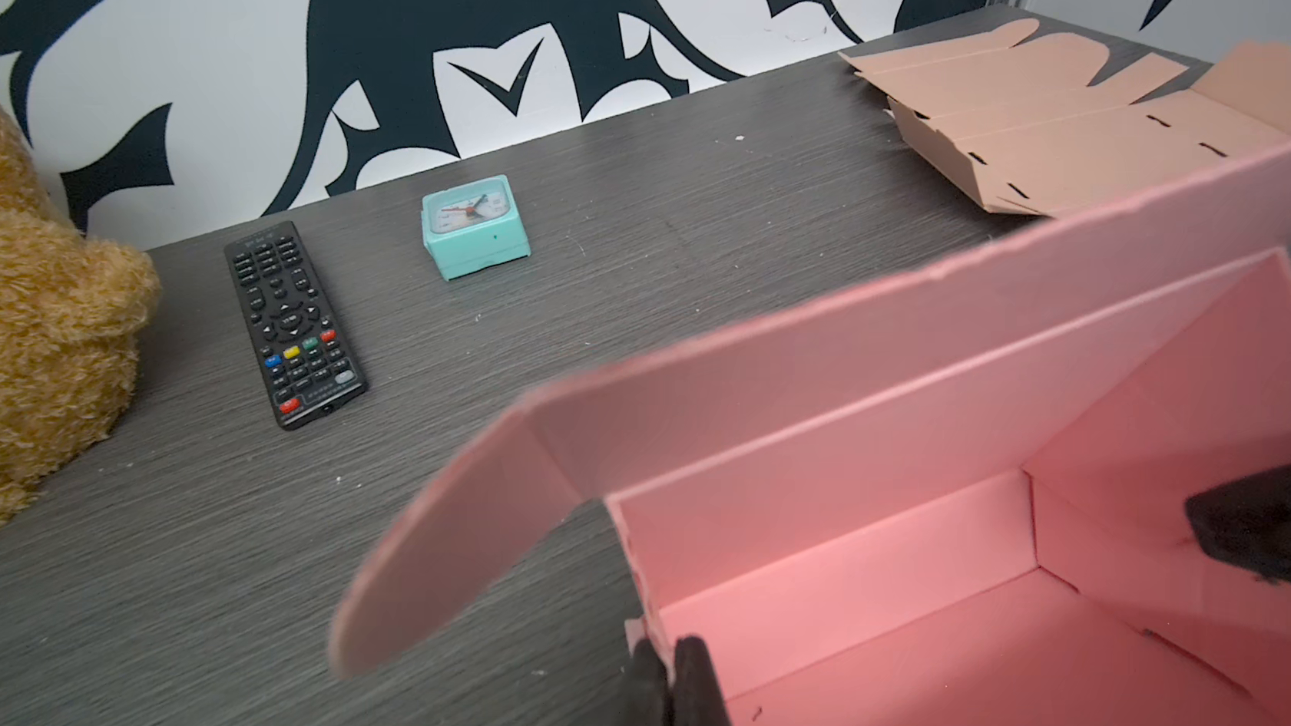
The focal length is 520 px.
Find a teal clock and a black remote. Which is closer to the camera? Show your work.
Teal clock: at (475, 237), depth ≈ 32.8 cm
Black remote: at (312, 371), depth ≈ 28.2 cm
Depths: 28.2 < 32.8
Closer to the camera: black remote
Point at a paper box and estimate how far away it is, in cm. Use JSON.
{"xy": [1039, 141], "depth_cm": 37.9}
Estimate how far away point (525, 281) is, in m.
0.34
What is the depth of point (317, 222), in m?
0.41
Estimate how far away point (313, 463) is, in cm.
25.6
